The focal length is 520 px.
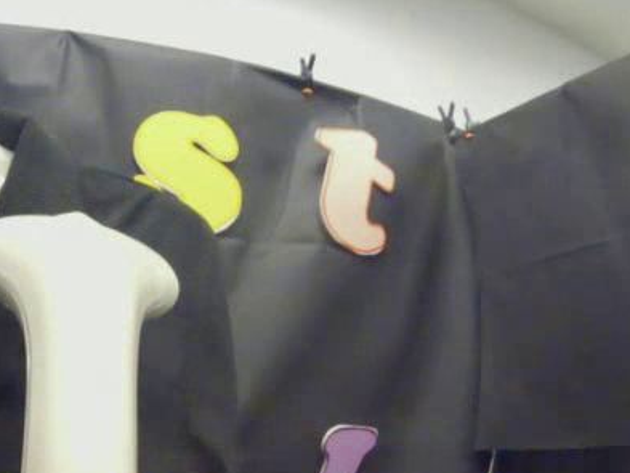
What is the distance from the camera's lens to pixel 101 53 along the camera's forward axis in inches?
33.69

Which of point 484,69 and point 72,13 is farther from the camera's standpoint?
point 484,69

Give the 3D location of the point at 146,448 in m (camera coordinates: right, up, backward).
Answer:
(-0.081, -0.126, -0.242)

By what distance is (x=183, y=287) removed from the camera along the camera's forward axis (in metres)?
0.31

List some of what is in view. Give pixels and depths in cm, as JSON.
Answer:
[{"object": "cream garment steamer", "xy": [74, 456], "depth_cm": 9.9}]

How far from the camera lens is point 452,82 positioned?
4.503 ft

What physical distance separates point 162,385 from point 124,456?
0.16 meters

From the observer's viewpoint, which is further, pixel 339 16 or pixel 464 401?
pixel 339 16

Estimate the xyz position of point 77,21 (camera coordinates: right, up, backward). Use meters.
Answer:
(-0.512, 0.626, -1.102)

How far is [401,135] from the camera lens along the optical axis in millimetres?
1129

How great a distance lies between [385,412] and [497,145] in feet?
2.18

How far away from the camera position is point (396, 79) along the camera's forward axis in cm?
123.7

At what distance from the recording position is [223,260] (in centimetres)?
81.7

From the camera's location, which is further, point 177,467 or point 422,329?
point 422,329

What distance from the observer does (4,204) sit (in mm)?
257

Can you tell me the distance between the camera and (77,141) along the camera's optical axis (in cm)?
75.7

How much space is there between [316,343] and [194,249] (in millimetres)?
561

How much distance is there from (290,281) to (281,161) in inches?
9.84
